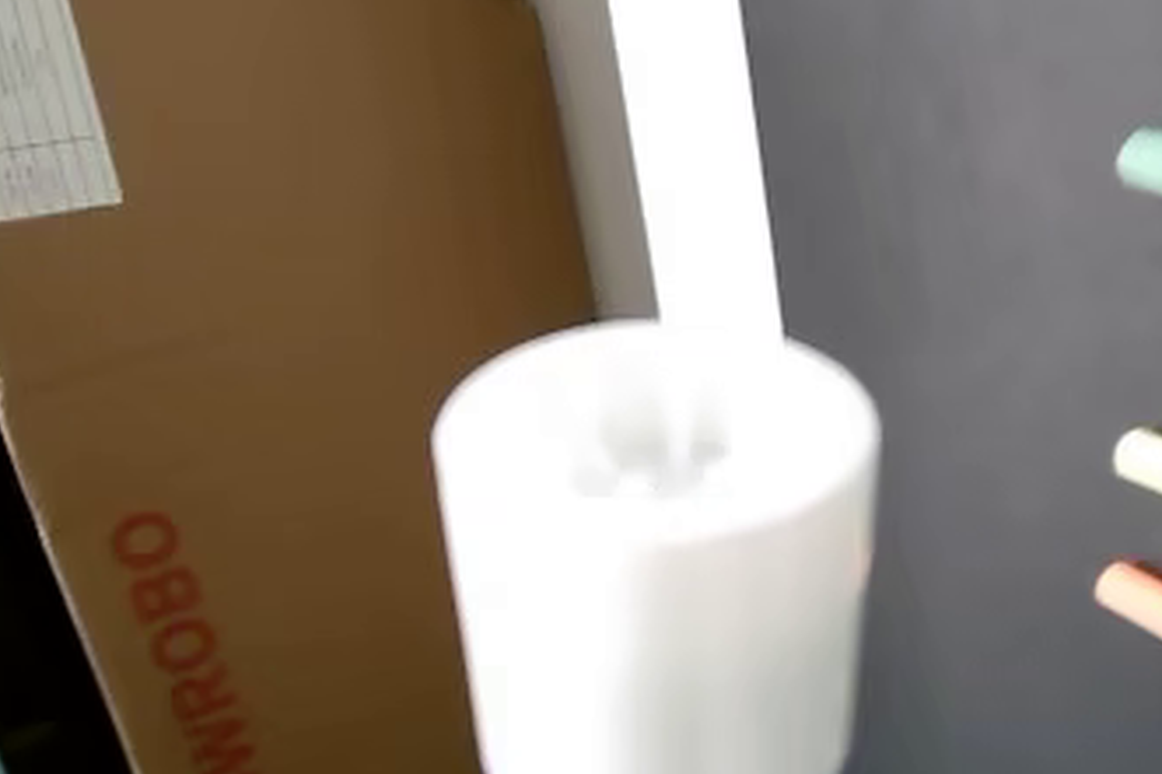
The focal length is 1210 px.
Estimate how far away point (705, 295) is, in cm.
37.4
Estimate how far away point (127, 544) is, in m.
0.429
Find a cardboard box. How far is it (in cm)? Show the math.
Location: (190, 351)
Edges: (7, 446), (577, 221)
Size in pixels = √((577 - 7)² + (446 - 221)²) = 613 px
Real size ≈ 21.6 cm
Distance from the camera = focal length × real size / size in pixels = 1210 × 21.6 / 613 = 42.6 cm
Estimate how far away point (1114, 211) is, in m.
0.224
